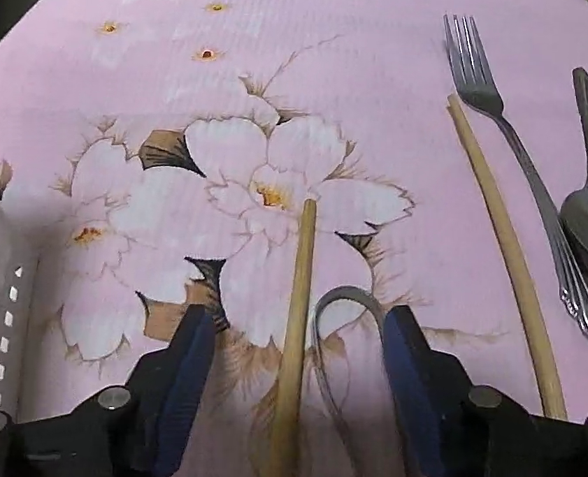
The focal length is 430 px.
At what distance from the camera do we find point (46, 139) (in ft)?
0.579

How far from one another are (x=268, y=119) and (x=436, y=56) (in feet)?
0.349

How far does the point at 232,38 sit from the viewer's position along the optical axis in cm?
21.1

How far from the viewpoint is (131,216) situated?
0.156 metres

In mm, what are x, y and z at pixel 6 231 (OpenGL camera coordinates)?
(-98, 1, -124)

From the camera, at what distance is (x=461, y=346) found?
13.1cm

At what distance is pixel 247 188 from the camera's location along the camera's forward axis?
0.163 meters

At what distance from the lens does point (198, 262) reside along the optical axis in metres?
0.147

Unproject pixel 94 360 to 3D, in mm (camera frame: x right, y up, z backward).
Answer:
(-65, -41, -126)

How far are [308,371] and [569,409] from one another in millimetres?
91

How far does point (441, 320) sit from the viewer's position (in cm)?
13.5

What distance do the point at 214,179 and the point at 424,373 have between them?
0.111 meters

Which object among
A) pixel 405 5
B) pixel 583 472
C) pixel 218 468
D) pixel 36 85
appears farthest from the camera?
pixel 405 5

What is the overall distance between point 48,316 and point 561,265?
0.192 m

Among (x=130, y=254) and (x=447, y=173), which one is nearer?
(x=130, y=254)

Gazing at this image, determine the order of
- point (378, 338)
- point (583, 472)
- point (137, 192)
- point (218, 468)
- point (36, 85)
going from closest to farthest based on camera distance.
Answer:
point (583, 472) → point (218, 468) → point (378, 338) → point (137, 192) → point (36, 85)

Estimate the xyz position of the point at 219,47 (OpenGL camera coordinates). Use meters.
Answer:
(-0.039, 0.100, -0.208)

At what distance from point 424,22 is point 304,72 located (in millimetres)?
95

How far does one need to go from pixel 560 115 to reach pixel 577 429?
186mm

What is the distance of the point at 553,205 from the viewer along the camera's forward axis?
0.160m

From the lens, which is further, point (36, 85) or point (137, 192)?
point (36, 85)

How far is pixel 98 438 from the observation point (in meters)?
0.067

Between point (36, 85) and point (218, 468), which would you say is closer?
point (218, 468)
